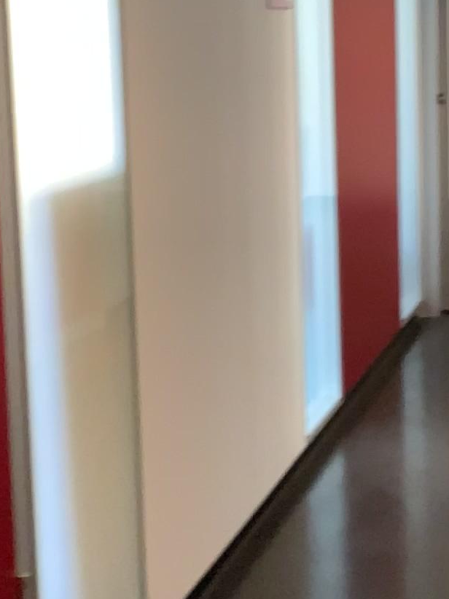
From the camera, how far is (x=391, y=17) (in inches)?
190

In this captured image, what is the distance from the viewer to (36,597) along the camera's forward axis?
7.45 ft

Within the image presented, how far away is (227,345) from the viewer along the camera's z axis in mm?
3188

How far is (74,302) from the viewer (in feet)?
7.75

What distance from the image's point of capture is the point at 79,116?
7.67ft

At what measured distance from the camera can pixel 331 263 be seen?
4.16 metres

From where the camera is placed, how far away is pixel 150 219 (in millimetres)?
2677

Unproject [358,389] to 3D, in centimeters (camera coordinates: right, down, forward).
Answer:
(52, 35, 464)

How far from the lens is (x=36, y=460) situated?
7.35 feet

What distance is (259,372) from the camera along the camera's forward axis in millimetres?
3467
